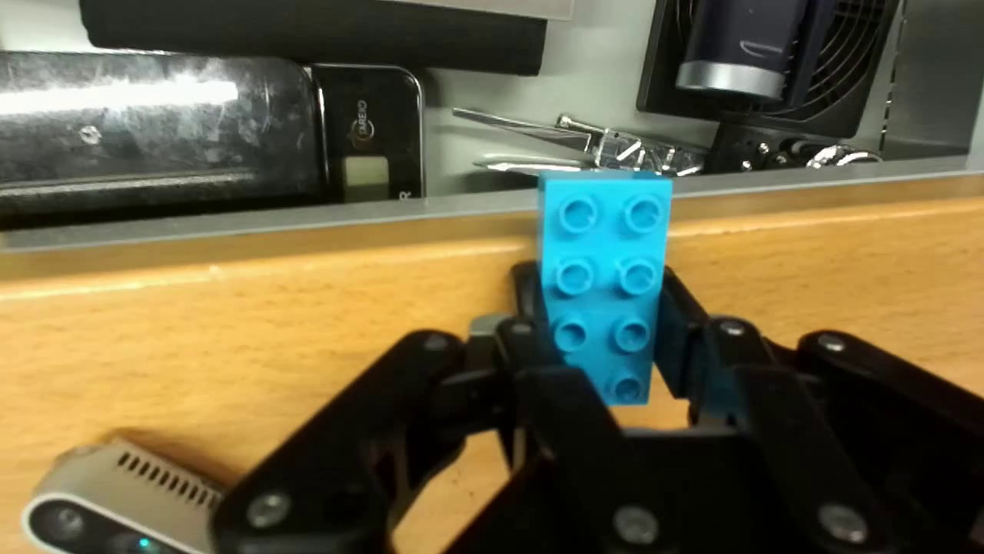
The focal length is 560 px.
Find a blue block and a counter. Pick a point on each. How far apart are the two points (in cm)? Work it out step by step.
Blue block: at (604, 285), depth ≈ 15.4 cm
Counter: at (323, 327), depth ≈ 17.0 cm
Difference in the image plane ≈ 8.3 cm
Depth difference = 17.0 − 15.4 = 1.6 cm
Distance = √(difference in the image plane² + depth difference²) = √(8.3² + 1.6²) = 8.5 cm
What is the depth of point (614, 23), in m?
0.293
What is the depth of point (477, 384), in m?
0.118
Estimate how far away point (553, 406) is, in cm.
9.2
